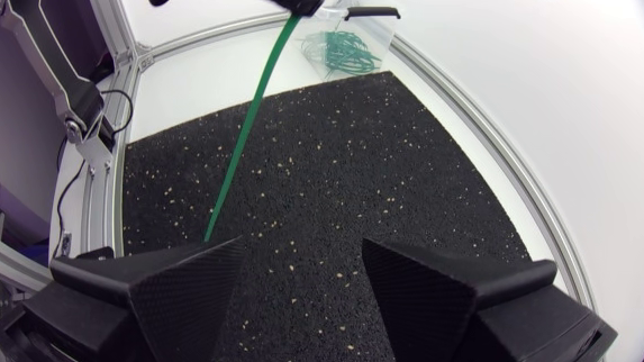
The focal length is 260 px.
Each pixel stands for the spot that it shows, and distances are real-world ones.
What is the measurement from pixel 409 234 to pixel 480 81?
1.242ft

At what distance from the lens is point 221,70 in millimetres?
532

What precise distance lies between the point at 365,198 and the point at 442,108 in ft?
1.000

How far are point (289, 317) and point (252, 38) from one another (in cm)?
68.4

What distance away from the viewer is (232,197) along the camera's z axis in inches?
13.62

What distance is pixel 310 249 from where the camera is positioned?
314 mm

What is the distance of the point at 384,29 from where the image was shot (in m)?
0.440

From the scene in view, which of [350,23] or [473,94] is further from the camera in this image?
[473,94]

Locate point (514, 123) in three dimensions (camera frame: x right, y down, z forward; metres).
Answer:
(0.390, -0.113, 0.399)

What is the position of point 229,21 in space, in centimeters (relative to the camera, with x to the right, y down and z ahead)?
(-27.0, -47.8, 62.2)

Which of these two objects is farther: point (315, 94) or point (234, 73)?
point (234, 73)

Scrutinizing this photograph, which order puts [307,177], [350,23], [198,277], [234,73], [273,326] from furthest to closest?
[234,73]
[350,23]
[307,177]
[273,326]
[198,277]

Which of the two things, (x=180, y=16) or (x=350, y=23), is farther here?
(x=180, y=16)

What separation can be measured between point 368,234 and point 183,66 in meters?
0.597

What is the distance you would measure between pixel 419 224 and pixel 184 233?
32.7 centimetres

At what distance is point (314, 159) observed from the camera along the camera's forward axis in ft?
1.277

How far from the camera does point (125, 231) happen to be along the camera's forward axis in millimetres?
300

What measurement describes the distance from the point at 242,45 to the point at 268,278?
1.963 feet

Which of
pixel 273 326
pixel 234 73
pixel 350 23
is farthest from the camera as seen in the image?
pixel 234 73

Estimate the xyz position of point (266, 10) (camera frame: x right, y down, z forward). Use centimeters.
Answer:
(-16.2, -52.4, 64.6)

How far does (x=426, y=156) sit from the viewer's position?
0.406m

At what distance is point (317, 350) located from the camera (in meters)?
0.246

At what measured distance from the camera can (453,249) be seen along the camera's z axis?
0.319 meters
